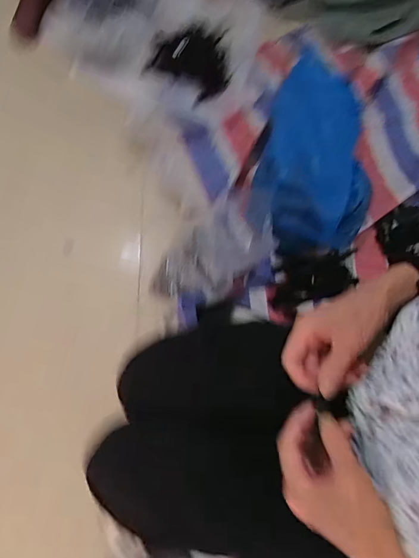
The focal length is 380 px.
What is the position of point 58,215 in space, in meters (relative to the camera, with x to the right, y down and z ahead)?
(-0.471, -0.199, 1.173)

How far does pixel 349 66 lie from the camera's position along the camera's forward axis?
1.112 m

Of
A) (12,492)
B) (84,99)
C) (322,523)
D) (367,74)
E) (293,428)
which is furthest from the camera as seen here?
(367,74)

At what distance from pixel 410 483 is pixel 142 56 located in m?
1.119

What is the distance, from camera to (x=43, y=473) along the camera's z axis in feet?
2.854

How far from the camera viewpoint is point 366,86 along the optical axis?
107.1cm

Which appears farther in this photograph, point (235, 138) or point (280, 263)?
point (235, 138)

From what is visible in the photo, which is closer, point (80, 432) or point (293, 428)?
point (293, 428)

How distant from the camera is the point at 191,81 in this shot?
3.740ft

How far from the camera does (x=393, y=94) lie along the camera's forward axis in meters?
1.087

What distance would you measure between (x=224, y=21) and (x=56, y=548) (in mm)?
1648

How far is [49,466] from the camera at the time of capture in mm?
882

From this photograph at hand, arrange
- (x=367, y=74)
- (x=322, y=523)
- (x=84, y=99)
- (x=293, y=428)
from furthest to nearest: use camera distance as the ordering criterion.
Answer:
(x=367, y=74) > (x=84, y=99) > (x=293, y=428) > (x=322, y=523)

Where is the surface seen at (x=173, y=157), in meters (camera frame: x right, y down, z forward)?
(-0.100, -0.336, 1.044)

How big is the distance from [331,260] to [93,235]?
75.8 centimetres

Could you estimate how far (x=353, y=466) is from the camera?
1.104ft

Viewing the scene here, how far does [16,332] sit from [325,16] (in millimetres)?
1302

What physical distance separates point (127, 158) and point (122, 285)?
0.360 meters

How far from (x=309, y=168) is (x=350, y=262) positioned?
254 millimetres

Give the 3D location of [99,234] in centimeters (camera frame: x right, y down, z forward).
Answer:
(-35.8, -14.7, 123.2)

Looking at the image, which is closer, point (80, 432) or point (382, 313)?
point (382, 313)

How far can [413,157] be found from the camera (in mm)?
1020

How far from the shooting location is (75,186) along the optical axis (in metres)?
1.110
